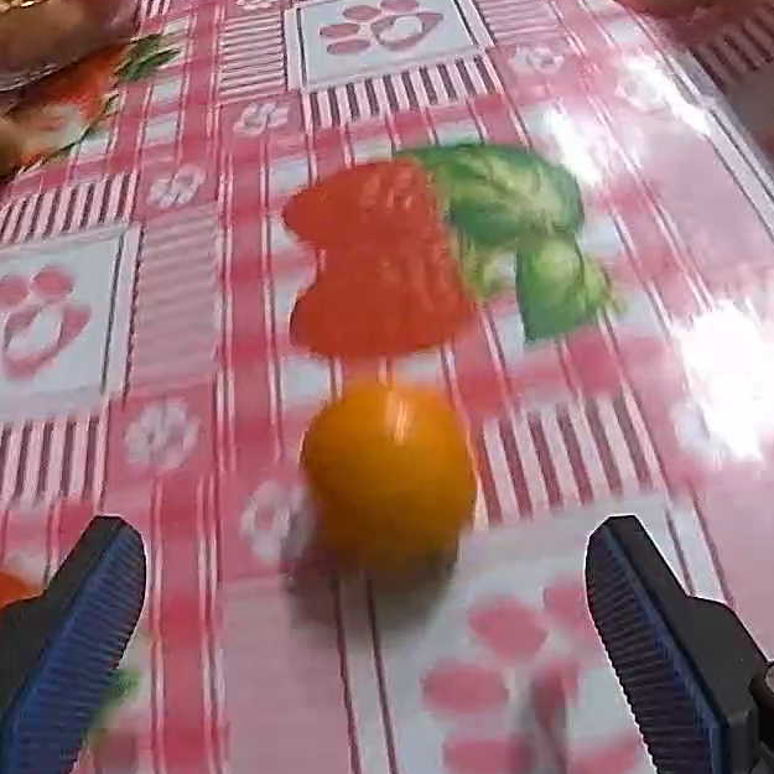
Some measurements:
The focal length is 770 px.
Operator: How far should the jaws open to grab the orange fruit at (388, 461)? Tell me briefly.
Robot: Probably around 3.1 cm.
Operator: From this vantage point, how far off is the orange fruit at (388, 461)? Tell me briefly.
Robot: It's about 13.4 cm away.
